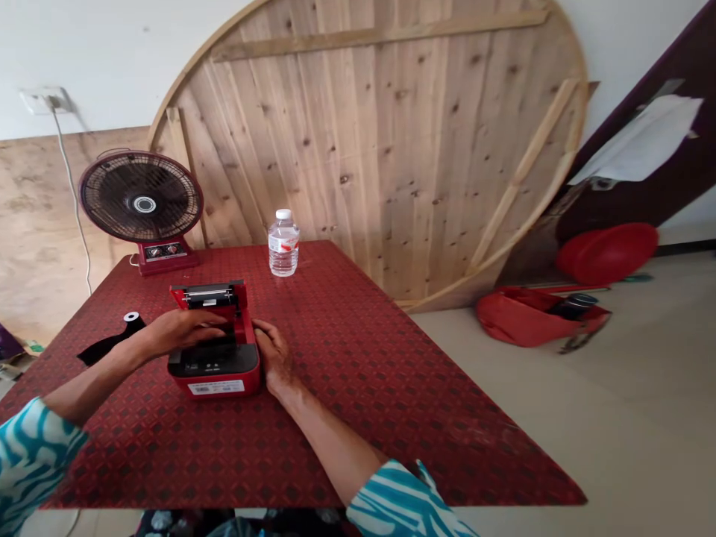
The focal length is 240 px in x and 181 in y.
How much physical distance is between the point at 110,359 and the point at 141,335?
4.5cm

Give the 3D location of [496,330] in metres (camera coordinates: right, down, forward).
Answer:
(0.620, 0.415, 1.736)

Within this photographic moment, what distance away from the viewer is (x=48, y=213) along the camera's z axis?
44.8 centimetres

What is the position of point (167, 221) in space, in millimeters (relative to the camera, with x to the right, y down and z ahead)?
(-456, -167, 491)

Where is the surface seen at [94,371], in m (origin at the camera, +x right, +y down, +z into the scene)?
(-0.260, 0.153, 0.166)

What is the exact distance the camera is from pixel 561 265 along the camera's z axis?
2.389 metres

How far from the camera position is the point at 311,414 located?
0.304 metres

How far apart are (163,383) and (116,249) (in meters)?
0.813

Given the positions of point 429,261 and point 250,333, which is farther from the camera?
point 429,261

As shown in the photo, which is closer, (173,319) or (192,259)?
(173,319)

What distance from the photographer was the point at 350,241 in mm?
1118

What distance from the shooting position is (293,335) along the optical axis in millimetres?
459

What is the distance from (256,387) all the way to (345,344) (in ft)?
0.642

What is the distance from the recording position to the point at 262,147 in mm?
717

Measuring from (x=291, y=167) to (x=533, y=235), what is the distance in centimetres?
169.3

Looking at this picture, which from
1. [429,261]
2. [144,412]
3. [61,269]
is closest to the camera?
[144,412]

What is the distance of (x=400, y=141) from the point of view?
96.4cm

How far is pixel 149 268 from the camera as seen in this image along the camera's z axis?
530 millimetres

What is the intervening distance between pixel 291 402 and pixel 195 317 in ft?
0.619

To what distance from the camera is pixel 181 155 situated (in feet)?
1.925

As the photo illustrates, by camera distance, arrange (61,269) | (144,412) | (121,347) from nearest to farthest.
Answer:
(121,347) < (144,412) < (61,269)

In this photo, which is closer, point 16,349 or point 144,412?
point 144,412

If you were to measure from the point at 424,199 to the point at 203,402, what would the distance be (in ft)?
3.793
